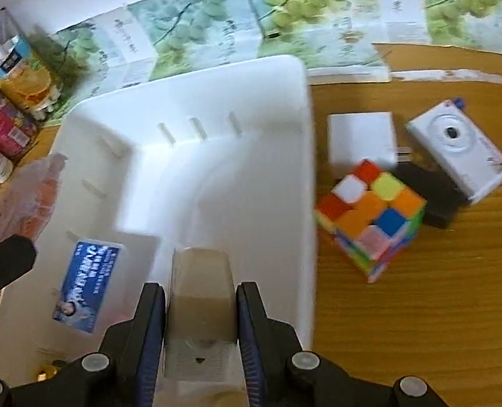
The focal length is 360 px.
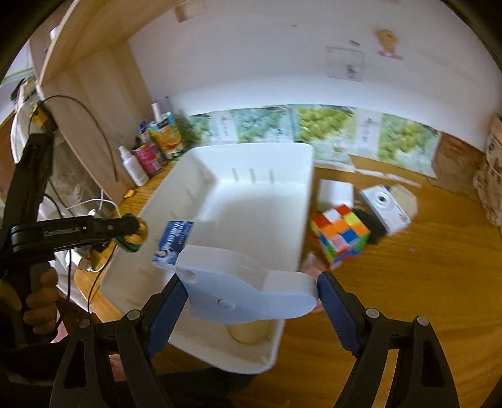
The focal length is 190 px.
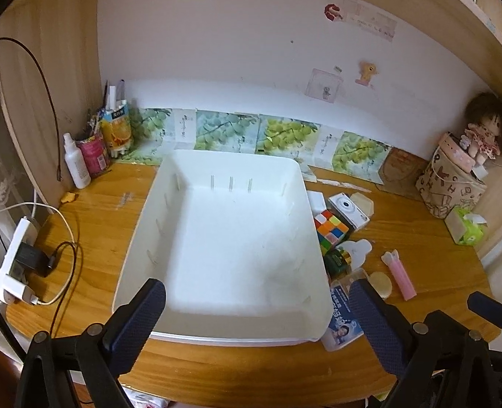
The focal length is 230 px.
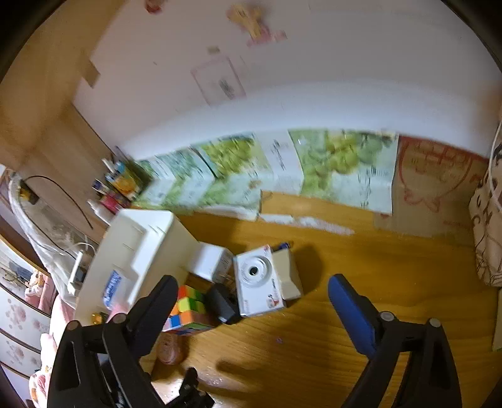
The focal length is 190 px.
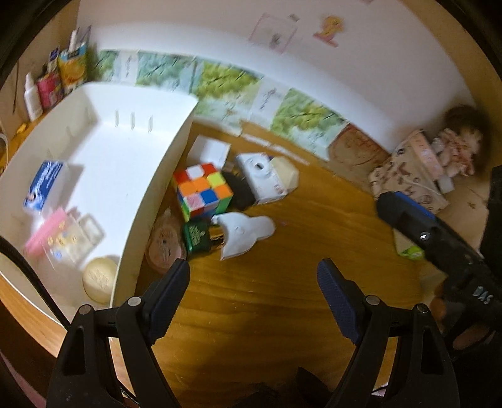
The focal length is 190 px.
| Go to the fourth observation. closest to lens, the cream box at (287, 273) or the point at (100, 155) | The cream box at (287, 273) |
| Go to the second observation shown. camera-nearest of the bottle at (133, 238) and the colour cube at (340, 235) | The bottle |
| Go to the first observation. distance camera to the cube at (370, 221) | 22.3 cm |
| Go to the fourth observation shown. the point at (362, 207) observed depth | 25.6 cm |
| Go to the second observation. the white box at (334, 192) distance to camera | 28.6 cm |
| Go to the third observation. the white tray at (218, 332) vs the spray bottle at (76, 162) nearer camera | The white tray |
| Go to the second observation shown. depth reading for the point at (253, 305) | 10.1 cm |
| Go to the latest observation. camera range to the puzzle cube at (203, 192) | 20.8 cm |
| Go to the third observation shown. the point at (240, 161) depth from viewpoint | 41.5 cm |
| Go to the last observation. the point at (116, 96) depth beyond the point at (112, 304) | 12.7 cm |
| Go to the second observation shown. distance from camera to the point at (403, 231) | 24.4 cm |
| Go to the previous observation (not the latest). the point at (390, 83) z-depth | 13.1 cm |
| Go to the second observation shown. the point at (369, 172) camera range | 33.9 cm |
